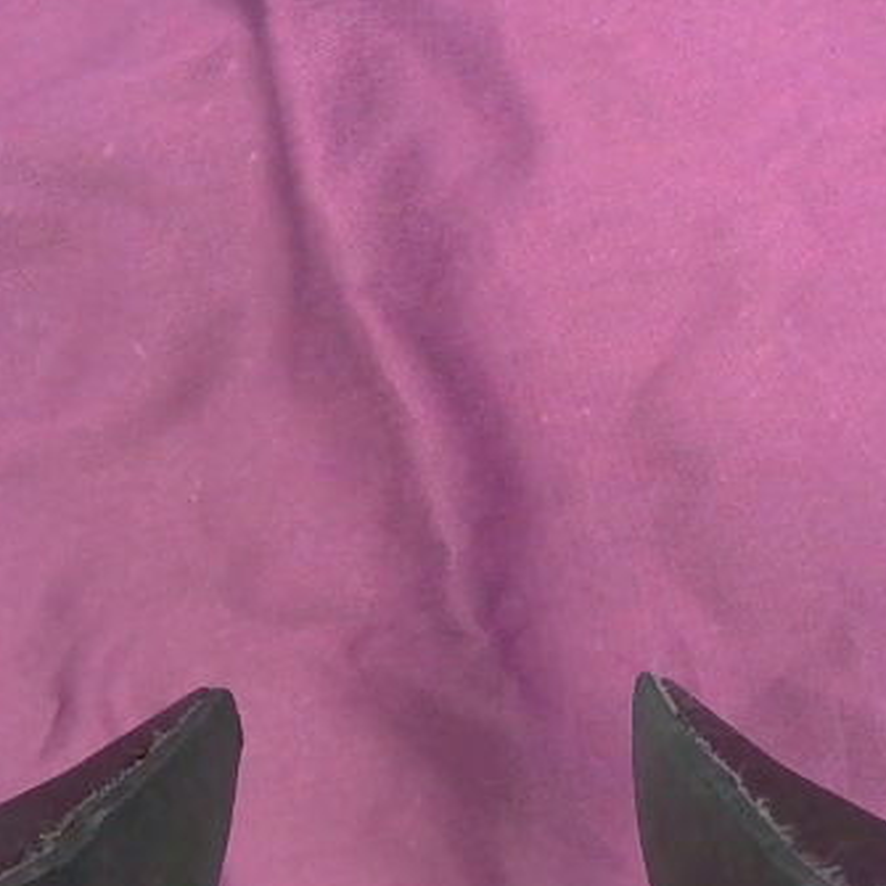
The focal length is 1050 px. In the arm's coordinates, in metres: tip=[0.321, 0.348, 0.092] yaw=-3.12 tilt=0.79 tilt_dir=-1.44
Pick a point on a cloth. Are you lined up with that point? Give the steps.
Cloth: pixel (405, 339)
Where the gripper would land if lowered straight down: (468, 655)
Offset right in the picture ≈ -0.010 m
Offset up in the picture ≈ 0.057 m
Picture right, in the arm's axes = (cos(yaw), sin(yaw)) = (cos(-3.12), sin(-3.12)) = (-1.000, -0.022)
Picture up, in the arm's axes = (-sin(yaw), cos(yaw)) = (0.022, -1.000)
Move = offset right × picture right + offset up × picture up = -0.010 × (-1.000, -0.022) + 0.057 × (0.022, -1.000) = (0.011, -0.057) m
New position = tip + move = (0.321, 0.348) + (0.011, -0.057) = (0.332, 0.291) m
Distance to move = √(0.011² + (-0.057)²) = 0.058 m
Lined up (within 0.02 m)? 0.058 ≥ 0.02, so no
